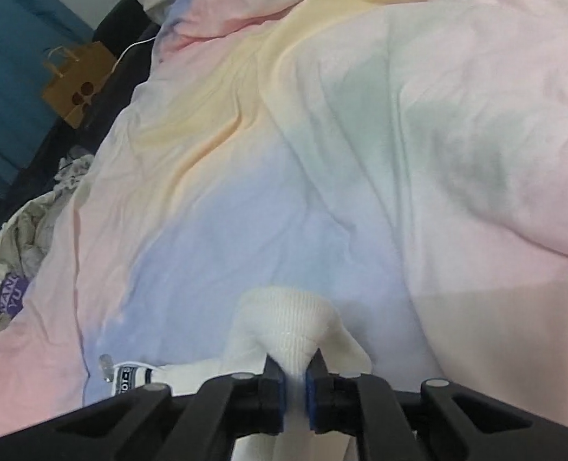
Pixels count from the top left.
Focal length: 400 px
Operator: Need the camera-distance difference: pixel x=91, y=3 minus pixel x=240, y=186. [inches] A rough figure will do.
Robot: Roughly 36 inches
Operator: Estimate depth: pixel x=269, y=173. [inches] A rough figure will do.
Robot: Roughly 12 inches
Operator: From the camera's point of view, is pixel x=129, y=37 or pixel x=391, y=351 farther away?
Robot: Pixel x=129, y=37
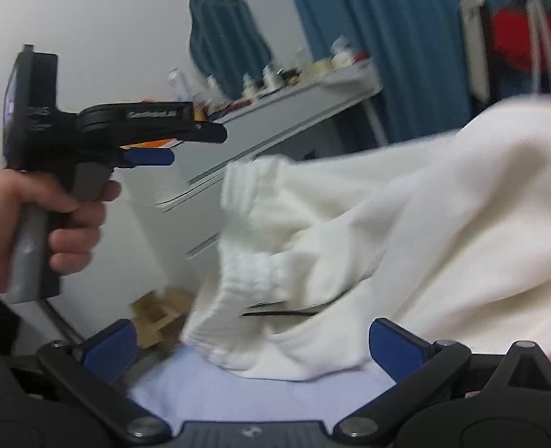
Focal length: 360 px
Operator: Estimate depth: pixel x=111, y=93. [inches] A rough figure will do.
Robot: Roughly 50 inches
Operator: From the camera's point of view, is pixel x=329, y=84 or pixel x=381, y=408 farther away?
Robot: Pixel x=329, y=84
